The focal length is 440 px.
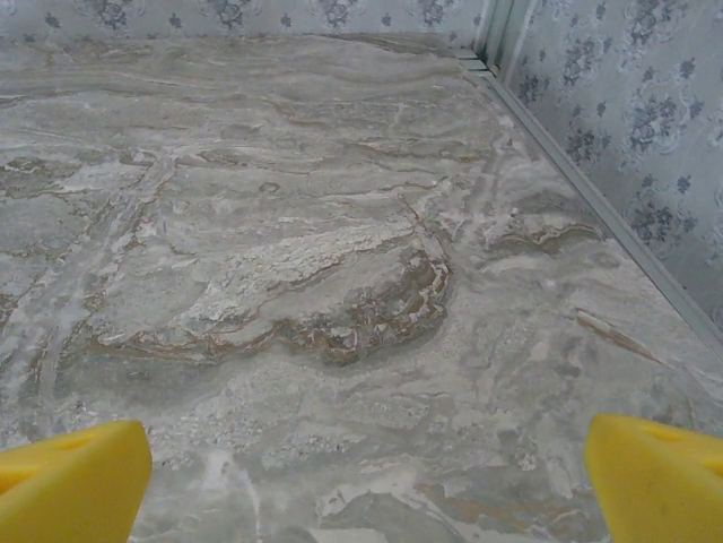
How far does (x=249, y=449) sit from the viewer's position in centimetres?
20.0

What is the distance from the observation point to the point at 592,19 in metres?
0.41

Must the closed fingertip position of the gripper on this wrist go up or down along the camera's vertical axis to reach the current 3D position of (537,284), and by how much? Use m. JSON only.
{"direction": "up", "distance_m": 0.027}

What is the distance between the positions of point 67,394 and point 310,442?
11.9cm

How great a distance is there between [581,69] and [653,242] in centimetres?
18.9

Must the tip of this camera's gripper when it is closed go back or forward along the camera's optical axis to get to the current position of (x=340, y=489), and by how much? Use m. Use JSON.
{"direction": "forward", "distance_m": 0.099}

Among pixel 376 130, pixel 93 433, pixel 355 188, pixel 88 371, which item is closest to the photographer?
pixel 93 433

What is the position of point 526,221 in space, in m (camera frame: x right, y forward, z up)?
(0.119, 0.319, 0.037)

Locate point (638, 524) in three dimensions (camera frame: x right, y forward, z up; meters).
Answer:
(0.049, 0.078, -0.045)

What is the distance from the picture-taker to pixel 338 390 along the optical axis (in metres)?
0.22

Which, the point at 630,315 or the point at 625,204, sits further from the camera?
the point at 625,204

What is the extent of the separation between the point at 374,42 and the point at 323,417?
0.44 meters

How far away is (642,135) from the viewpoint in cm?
37.4

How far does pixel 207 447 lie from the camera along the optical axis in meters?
0.20

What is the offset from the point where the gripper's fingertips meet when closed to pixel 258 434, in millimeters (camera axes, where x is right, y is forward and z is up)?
(-50, 111, -40)

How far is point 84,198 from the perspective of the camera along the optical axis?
29.7 centimetres

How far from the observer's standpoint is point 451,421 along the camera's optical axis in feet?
0.71

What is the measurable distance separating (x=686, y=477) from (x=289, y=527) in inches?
6.21

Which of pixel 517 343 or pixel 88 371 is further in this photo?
pixel 517 343

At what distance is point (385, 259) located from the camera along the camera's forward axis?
0.928 ft

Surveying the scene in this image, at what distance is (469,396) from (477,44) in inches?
19.26

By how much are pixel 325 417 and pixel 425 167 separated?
21.7cm

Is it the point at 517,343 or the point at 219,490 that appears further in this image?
the point at 517,343

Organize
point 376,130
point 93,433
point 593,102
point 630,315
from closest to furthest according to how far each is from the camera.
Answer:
point 93,433, point 630,315, point 376,130, point 593,102

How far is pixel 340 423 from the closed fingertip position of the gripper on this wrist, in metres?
0.12

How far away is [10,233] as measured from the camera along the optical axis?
0.890 feet

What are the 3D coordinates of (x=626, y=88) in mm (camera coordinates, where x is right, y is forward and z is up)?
(232, 385, 161)
